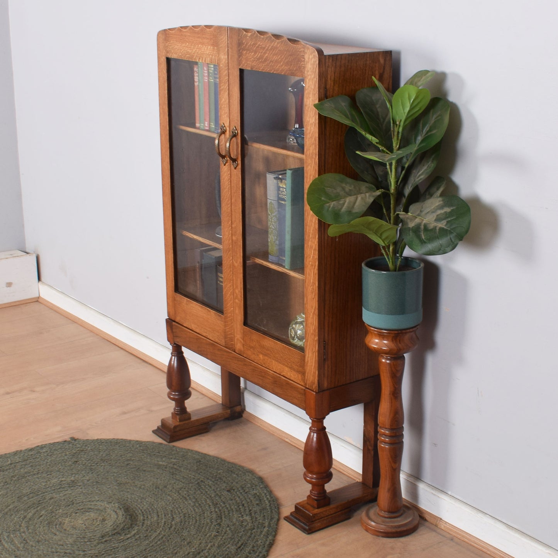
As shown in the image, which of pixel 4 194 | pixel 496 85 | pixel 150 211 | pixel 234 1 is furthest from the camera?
pixel 4 194

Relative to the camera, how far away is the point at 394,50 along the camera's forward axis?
1.93 m

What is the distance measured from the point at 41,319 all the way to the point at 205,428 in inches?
58.9

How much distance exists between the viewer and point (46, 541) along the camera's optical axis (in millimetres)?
2006

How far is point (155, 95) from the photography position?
290 cm

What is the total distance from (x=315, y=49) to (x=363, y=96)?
0.16 metres

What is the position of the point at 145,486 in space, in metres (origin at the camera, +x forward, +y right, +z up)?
(2.28, -0.40, -0.63)

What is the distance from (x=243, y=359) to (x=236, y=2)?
1.18 meters

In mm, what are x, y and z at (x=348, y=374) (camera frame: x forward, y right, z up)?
(1991, 184, -252)

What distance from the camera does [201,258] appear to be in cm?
233

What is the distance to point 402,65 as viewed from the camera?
192cm

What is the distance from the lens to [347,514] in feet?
6.98

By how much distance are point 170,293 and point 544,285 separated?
1242 millimetres

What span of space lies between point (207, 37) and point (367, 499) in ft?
4.55

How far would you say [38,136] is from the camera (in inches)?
150

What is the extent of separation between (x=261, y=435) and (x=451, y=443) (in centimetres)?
80

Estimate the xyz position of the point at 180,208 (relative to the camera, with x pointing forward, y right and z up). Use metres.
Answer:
(2.38, -0.31, 0.22)

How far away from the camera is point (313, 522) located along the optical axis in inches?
81.7

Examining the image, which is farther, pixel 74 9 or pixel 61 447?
pixel 74 9

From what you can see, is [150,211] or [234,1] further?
[150,211]

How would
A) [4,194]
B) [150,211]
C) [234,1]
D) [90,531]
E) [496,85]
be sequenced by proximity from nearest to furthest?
[496,85] < [90,531] < [234,1] < [150,211] < [4,194]

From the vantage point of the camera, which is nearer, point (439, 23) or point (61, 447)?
point (439, 23)

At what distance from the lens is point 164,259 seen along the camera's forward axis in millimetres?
2805
